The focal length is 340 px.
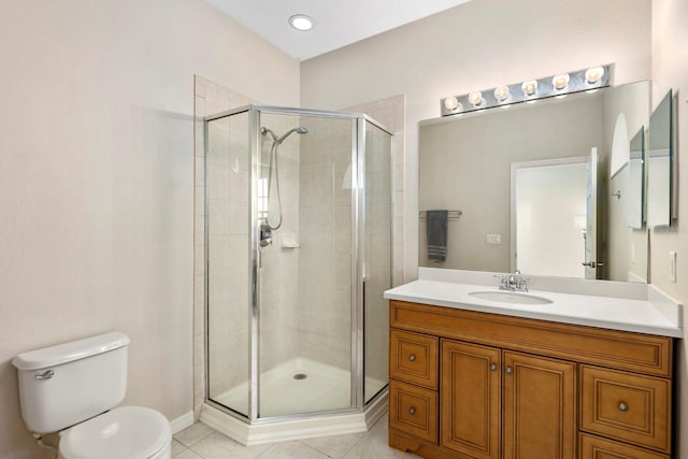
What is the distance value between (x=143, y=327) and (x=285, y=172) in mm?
1272

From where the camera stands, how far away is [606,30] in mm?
1842

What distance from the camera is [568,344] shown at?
1.45m

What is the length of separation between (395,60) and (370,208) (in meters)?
1.17

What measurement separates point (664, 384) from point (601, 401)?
226 mm

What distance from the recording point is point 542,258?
6.56ft

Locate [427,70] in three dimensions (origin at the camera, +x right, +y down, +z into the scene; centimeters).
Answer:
(60, -114, 242)

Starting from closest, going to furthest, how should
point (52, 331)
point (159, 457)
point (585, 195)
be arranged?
point (159, 457) < point (52, 331) < point (585, 195)

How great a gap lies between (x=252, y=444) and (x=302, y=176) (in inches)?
67.5

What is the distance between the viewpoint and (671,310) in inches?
52.6

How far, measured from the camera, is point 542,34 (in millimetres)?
2020

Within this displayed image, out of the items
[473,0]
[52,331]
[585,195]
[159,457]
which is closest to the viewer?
[159,457]

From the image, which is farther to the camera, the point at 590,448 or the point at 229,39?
the point at 229,39

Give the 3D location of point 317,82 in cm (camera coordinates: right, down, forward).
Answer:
(-23, -130, 297)

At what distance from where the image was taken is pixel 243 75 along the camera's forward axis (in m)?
2.53

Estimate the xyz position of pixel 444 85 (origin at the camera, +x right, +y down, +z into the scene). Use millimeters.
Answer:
(702, -1005, 2357)

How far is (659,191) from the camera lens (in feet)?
4.80

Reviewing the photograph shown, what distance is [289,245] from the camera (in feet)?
7.93

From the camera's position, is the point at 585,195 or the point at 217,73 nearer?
the point at 585,195

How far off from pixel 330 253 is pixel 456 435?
1314mm

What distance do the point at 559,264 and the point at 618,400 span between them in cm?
78

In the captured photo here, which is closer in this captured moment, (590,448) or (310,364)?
(590,448)

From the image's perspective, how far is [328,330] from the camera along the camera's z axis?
244 centimetres
